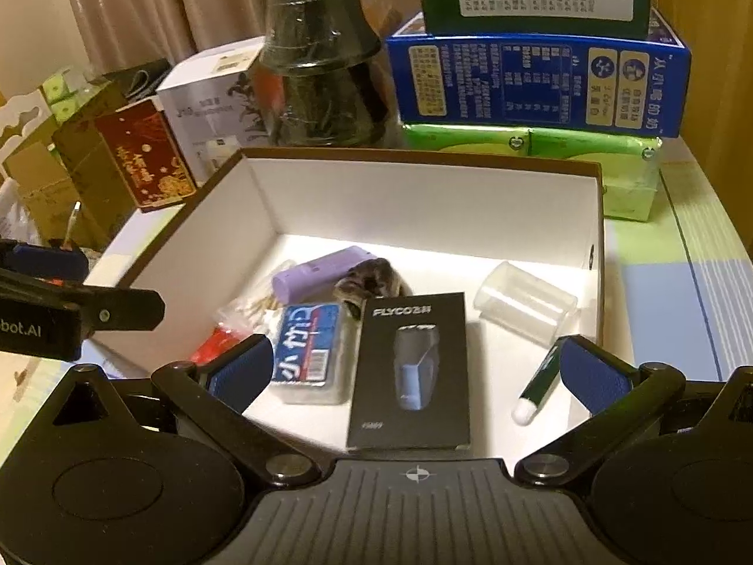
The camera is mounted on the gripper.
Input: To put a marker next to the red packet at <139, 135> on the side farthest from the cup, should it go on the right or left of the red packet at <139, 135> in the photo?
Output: left
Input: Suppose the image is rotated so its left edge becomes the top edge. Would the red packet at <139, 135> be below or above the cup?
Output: above
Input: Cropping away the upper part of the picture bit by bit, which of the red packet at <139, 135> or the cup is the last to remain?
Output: the cup
